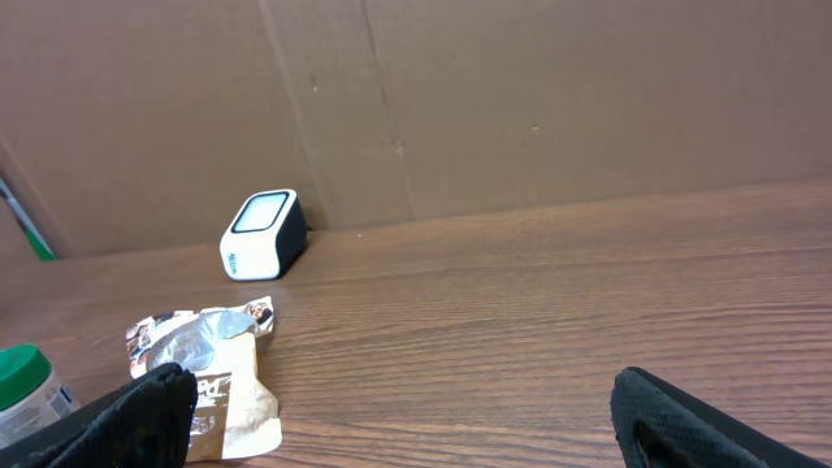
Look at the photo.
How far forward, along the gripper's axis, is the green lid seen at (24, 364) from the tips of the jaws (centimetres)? 19.5 centimetres
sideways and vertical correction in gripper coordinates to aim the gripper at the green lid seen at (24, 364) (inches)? 12.7 inches left / 6.8 inches down
